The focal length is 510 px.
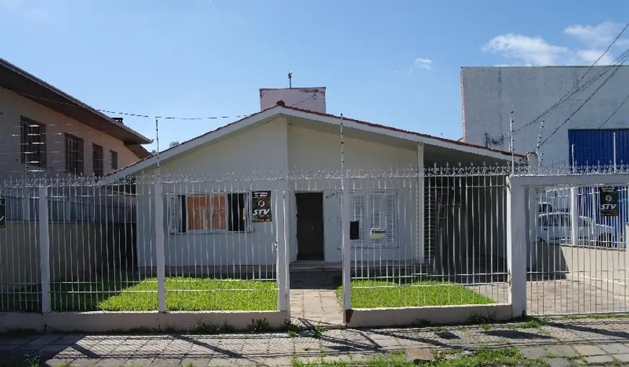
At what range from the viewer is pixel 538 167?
750 cm

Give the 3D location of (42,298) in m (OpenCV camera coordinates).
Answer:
(-3.86, 1.63, 7.30)

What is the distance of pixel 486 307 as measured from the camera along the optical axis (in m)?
7.28

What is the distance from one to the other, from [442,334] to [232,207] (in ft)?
24.3

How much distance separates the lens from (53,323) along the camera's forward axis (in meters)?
7.27

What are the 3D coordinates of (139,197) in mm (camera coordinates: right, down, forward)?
(-4584, 361, 13508)

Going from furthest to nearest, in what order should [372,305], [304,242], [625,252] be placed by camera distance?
1. [304,242]
2. [625,252]
3. [372,305]

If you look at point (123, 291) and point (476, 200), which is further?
point (476, 200)

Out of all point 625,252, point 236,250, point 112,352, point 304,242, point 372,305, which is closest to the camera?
point 112,352

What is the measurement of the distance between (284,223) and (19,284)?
4226 millimetres

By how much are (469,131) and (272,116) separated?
1537cm

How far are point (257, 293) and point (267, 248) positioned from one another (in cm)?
422

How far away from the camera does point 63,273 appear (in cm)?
999

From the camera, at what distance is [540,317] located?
7.34m

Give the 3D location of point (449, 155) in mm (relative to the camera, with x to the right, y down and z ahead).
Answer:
(3644, -762, 13906)

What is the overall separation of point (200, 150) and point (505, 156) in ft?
24.9

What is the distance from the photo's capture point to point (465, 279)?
421 inches

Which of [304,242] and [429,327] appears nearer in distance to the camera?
[429,327]

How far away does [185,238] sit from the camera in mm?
12977

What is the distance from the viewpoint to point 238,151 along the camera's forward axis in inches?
528

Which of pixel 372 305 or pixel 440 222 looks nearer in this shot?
pixel 372 305

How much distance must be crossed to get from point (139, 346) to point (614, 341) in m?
5.96

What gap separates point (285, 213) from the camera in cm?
720
